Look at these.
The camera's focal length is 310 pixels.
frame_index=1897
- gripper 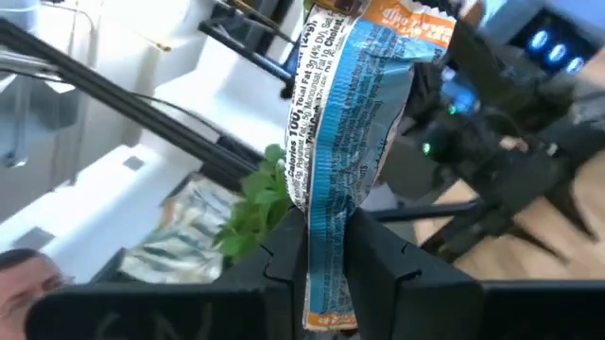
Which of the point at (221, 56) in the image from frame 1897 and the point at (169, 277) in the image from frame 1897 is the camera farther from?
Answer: That's the point at (221, 56) in the image from frame 1897.
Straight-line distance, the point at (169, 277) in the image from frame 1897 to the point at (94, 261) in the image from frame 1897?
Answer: roughly 2.6 ft
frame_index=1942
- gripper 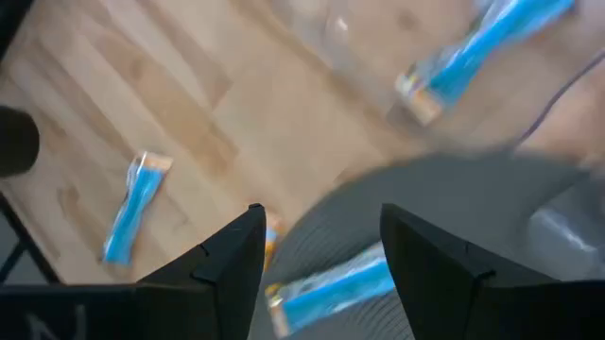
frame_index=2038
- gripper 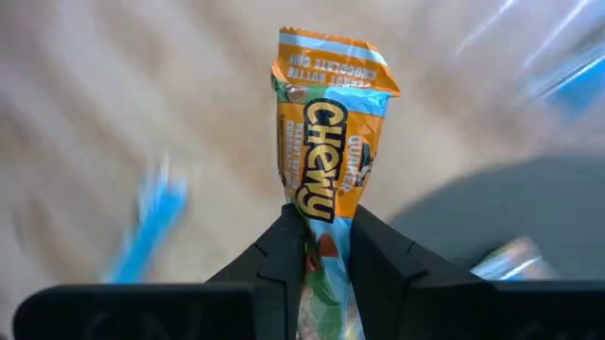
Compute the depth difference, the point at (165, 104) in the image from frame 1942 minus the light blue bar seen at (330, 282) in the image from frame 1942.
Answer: Estimated 0.2 ft.
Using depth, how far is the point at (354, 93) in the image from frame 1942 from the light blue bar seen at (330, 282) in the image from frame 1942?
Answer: I get 0.5 ft.
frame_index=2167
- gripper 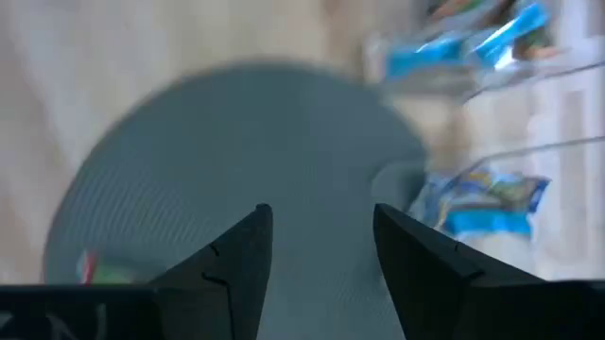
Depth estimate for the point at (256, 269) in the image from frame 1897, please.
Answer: 0.2 ft or so.
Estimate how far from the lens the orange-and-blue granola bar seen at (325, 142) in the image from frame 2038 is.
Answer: Somewhere near 0.3 ft.
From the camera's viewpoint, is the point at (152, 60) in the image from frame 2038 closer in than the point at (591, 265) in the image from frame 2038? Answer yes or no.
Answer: no
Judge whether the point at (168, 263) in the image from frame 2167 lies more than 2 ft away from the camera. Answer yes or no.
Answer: no
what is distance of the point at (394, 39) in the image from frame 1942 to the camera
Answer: Roughly 0.8 ft.
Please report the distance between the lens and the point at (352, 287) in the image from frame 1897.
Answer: It's roughly 0.3 ft from the lens.
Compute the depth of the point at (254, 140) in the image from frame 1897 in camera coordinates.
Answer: That's 11.2 ft.
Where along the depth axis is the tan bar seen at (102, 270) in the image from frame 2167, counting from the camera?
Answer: About 0.8 ft from the camera.
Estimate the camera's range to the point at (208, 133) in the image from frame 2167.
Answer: The point at (208, 133) in the image from frame 2167 sits about 0.8 ft away.
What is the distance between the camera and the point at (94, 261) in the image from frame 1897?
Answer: About 9.3 ft.
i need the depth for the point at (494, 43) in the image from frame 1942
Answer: I'd estimate 0.6 ft.
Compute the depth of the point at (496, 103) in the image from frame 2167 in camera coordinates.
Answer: 1.1 ft, roughly.
